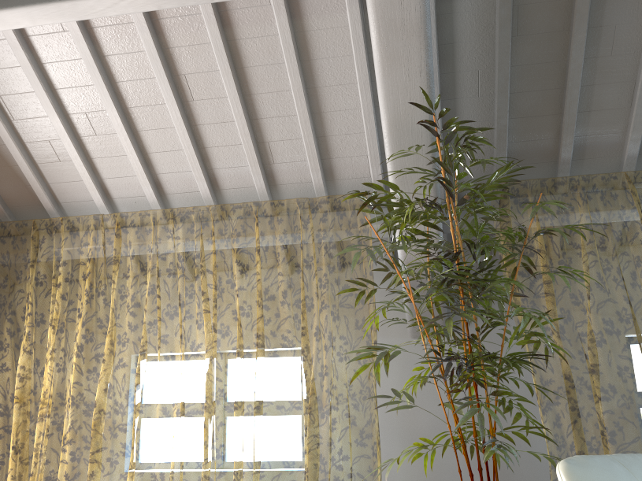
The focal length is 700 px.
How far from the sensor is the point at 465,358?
3.28 metres

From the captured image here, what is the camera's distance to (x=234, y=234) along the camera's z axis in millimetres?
12172

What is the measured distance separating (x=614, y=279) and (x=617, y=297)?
0.90ft

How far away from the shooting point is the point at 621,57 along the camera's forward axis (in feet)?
13.9

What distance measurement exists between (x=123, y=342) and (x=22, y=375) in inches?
395

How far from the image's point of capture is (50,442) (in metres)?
13.5

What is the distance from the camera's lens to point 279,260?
11.9 metres

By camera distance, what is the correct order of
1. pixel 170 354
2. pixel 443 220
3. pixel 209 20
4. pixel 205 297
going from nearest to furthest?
pixel 443 220 → pixel 209 20 → pixel 170 354 → pixel 205 297

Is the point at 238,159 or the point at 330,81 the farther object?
the point at 238,159

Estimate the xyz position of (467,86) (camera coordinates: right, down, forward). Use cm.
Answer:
(94, -98, 446)

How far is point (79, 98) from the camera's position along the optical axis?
4.69 metres

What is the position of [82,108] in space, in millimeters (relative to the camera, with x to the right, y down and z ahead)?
(-1640, -909, 4752)

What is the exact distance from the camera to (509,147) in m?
4.81

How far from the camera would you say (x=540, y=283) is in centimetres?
1058

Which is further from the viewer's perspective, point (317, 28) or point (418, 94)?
point (317, 28)

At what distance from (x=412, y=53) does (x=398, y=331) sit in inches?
101

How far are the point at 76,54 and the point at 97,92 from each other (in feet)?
0.98

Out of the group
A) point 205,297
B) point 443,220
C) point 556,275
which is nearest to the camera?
point 443,220

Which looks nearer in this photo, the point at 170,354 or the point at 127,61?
the point at 127,61

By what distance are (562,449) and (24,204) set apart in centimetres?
766

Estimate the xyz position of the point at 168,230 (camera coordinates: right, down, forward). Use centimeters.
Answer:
(-291, -20, 1332)

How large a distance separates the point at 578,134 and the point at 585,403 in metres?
6.36

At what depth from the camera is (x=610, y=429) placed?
9.38m
